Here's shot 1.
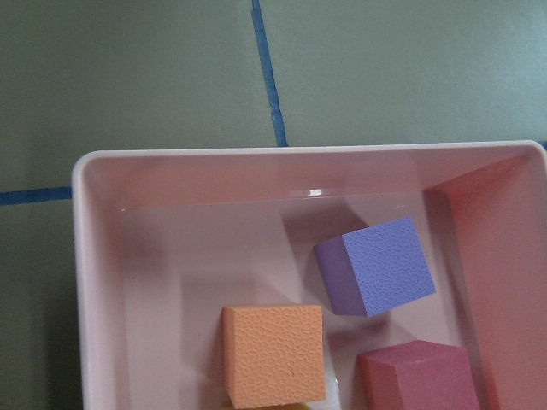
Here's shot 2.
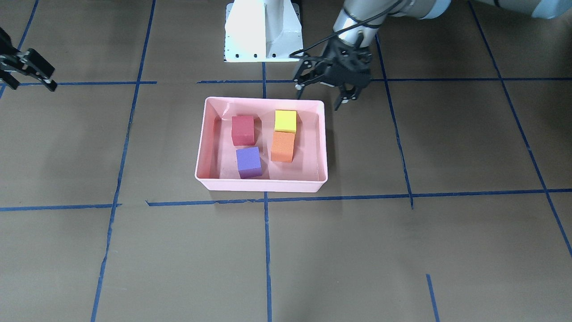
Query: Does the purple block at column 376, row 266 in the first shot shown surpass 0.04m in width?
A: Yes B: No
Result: A
